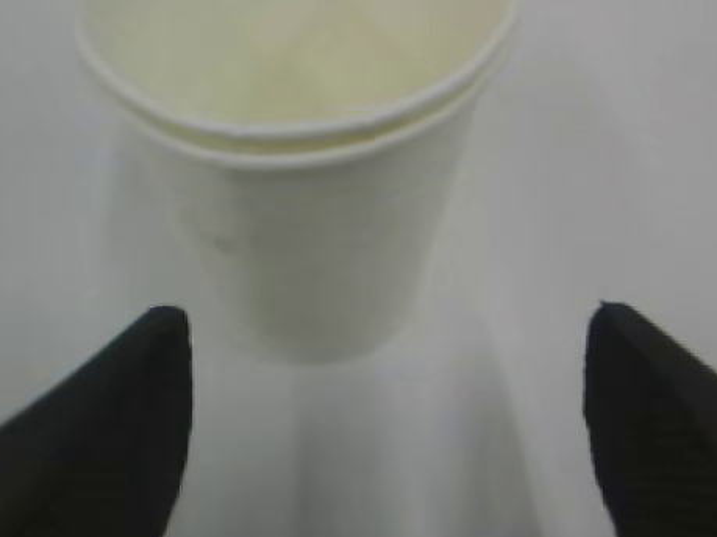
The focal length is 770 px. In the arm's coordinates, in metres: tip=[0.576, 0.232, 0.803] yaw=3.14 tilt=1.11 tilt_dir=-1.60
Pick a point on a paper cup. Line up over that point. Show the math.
Paper cup: pixel (299, 110)
Going straight down, the gripper lands at: (374, 467)
Error right in the image ~ -0.019 m
Error up in the image ~ 0.070 m
Image right, in the arm's axes = (cos(yaw), sin(yaw)) = (cos(3.14), sin(3.14)) = (-1.000, 0.002)
Image up, in the arm's axes = (-sin(yaw), cos(yaw)) = (-0.002, -1.000)
Move = error right * image right + error up * image up = -0.019 * (-1.000, 0.002) + 0.070 * (-0.002, -1.000) = (0.019, -0.070) m
Goal = tip + move = (0.576, 0.232) + (0.019, -0.070) = (0.595, 0.162) m
Distance to move = sqrt(0.019**2 + (-0.070)**2) = 0.073 m
Lined up to begin with (within 0.02 m)? 0.073 >= 0.02, so no
